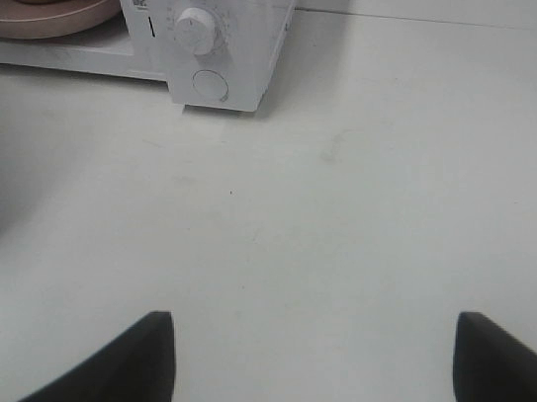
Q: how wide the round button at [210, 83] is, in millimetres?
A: About 36 mm, judging by the image.
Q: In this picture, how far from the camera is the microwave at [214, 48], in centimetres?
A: About 46.4 cm from the camera.
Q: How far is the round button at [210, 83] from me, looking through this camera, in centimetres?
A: About 49.7 cm from the camera.
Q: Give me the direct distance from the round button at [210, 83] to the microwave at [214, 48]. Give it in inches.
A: Somewhere around 1.7 in.
